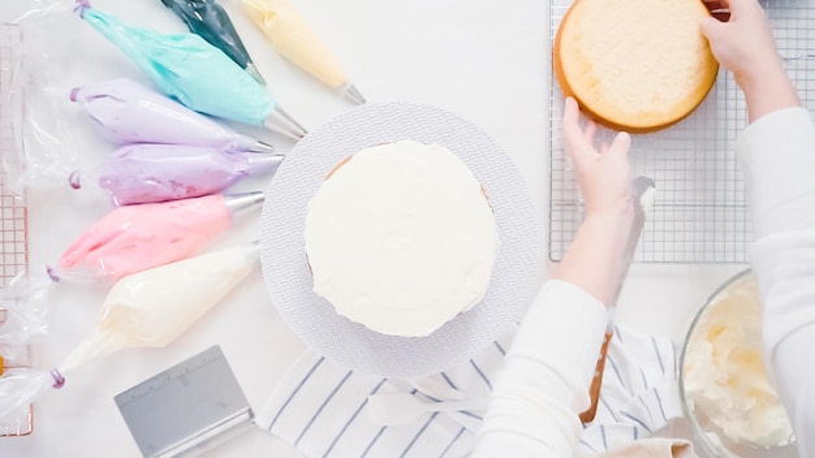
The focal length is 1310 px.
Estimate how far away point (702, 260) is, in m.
1.288
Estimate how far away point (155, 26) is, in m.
1.278
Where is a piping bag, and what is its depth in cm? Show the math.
Location: (150, 236)
Edge pixels: (48, 269), (262, 197)
Apparent span = sqrt((262 - 48)^2 + (269 - 197)^2) = 226 px
Actual span: about 21.5 cm
Depth = focal length * actual span / apparent span = 1310 * 21.5 / 226 = 124.6 cm
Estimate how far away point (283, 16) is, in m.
1.256
